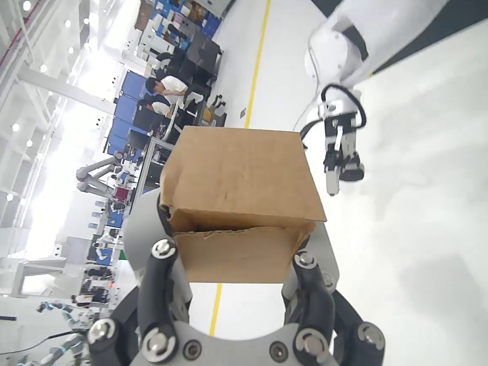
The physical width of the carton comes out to 8 centimeters.
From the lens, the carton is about 10 centimeters away.
